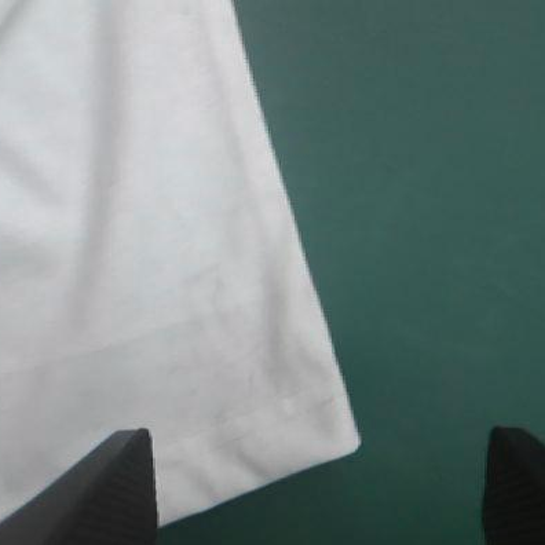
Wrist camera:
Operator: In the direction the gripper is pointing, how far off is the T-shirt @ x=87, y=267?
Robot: 0.083 m
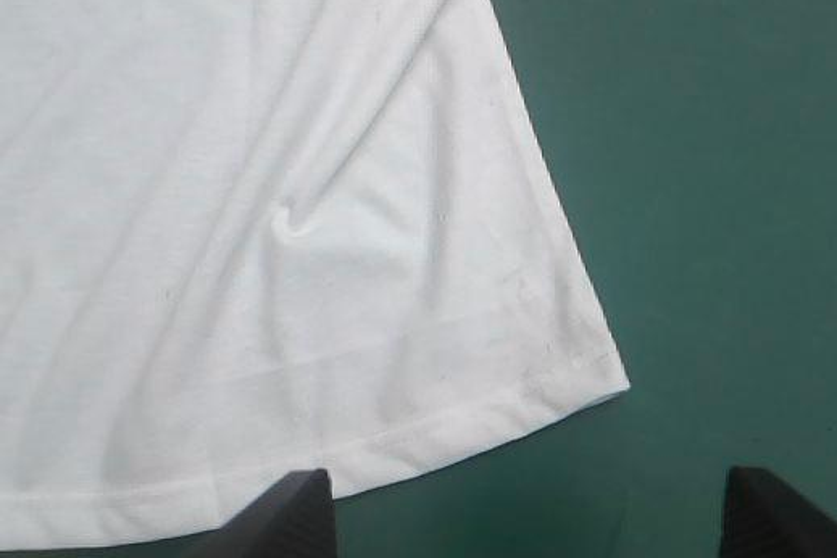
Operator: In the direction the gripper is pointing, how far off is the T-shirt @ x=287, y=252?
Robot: 0.211 m
